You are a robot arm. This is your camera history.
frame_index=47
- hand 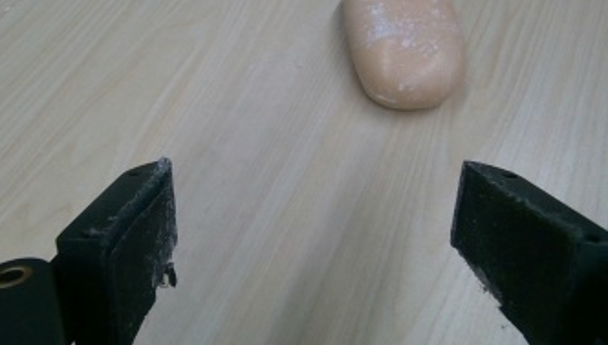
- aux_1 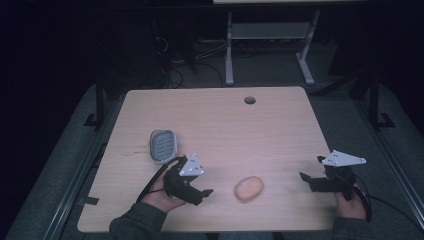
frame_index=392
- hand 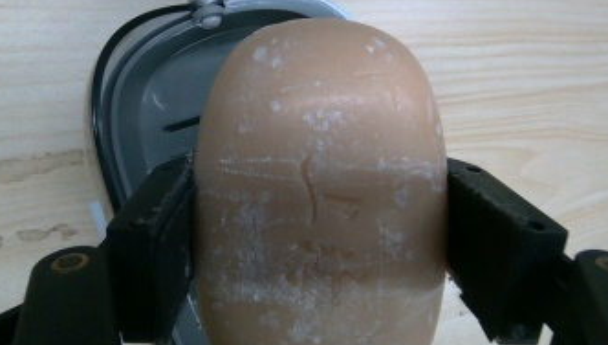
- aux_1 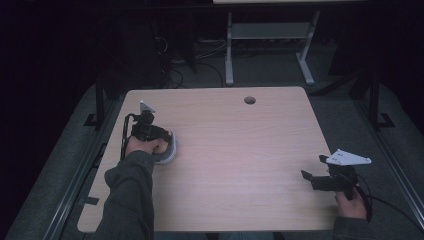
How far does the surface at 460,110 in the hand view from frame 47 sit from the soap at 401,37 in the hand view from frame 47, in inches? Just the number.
2.0
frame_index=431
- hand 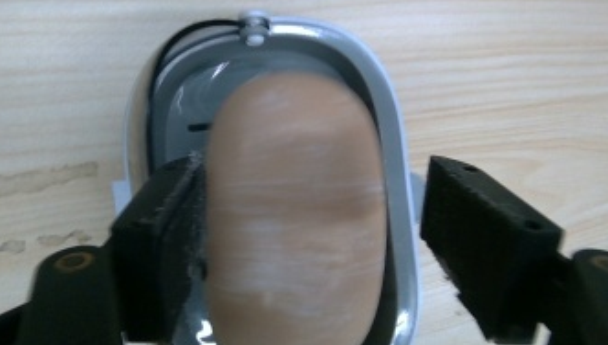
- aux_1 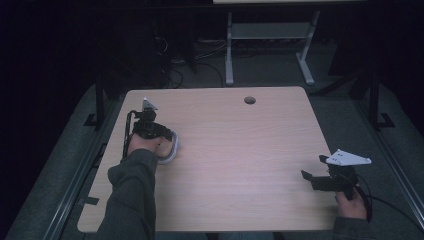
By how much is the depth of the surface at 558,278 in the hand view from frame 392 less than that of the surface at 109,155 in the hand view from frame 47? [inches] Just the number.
5.3
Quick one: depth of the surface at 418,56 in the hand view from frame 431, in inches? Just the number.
7.6
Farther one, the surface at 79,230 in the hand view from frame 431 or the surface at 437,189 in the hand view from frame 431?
surface at 79,230 in the hand view from frame 431
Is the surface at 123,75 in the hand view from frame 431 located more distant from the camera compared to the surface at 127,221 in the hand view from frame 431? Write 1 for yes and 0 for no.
1
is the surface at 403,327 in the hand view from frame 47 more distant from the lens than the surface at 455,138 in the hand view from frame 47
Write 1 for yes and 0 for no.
0
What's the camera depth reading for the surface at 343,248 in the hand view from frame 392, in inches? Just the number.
3.0
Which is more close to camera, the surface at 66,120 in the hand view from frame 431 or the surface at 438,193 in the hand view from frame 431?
surface at 438,193 in the hand view from frame 431
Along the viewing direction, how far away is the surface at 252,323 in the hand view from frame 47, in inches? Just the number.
6.8
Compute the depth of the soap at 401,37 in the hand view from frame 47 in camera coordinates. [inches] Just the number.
7.7
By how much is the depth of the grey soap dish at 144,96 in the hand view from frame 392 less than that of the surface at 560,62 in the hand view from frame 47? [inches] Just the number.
3.4
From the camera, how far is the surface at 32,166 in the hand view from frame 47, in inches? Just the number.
8.0
